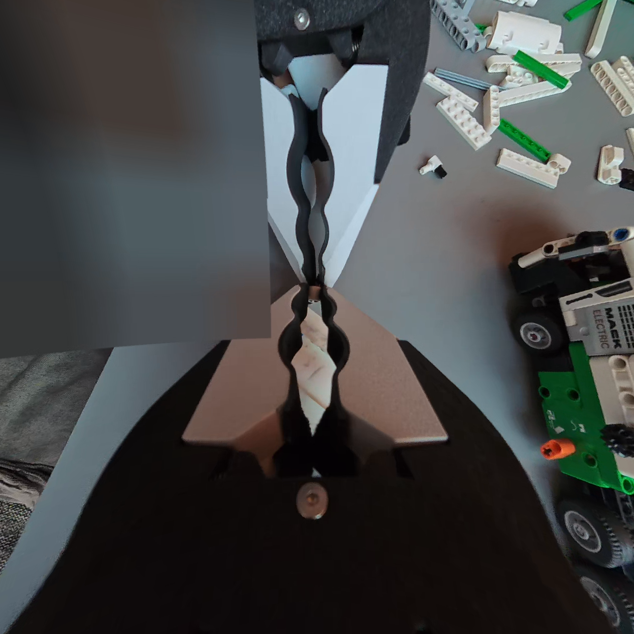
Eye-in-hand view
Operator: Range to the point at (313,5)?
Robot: 95 millimeters
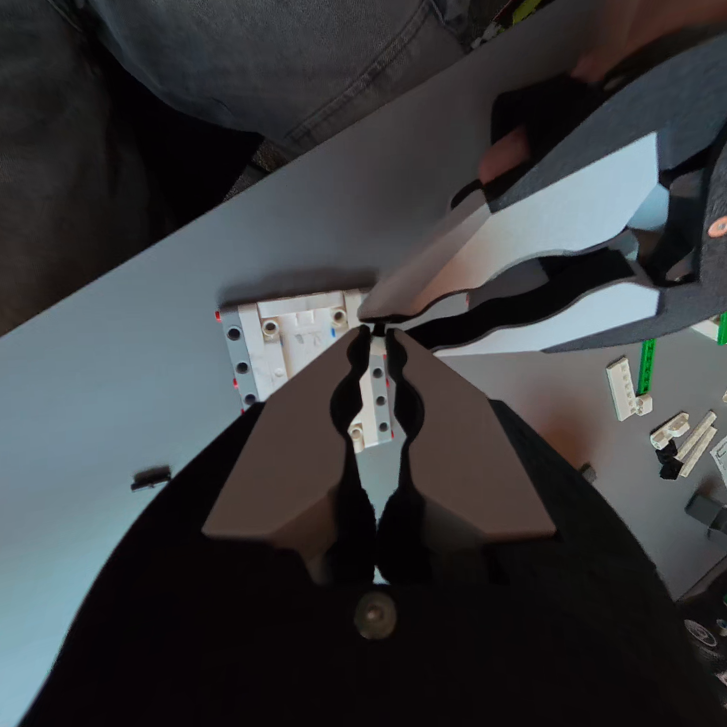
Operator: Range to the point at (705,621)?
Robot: 329 millimeters
